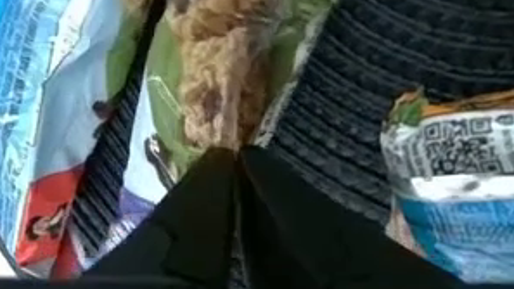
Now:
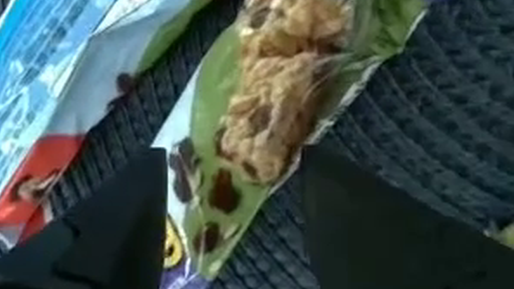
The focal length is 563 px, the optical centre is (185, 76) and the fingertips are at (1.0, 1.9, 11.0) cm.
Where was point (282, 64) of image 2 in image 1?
[219, 44]
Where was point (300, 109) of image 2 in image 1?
[242, 86]
